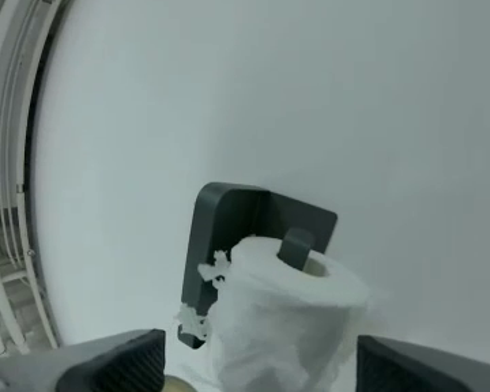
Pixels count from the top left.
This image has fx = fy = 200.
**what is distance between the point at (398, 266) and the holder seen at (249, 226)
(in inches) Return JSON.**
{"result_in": 6.6}

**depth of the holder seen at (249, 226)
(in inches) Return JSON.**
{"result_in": 9.1}

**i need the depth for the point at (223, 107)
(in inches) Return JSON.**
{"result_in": 10.7}

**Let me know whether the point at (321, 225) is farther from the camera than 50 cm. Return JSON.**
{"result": false}

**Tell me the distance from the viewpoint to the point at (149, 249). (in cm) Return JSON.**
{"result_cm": 34.7}

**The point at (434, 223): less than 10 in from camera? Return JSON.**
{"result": true}

